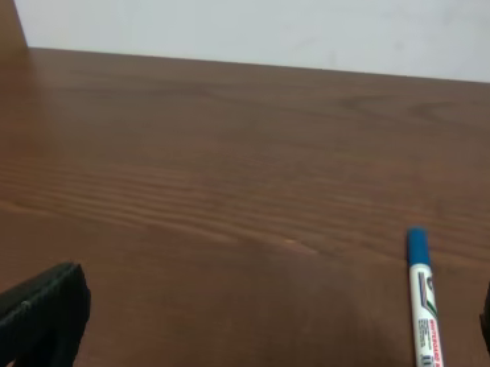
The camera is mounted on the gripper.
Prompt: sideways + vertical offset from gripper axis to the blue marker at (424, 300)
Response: The gripper should go 90 millimetres right and 139 millimetres down.

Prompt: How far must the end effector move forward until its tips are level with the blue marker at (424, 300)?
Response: Still 127 millimetres.

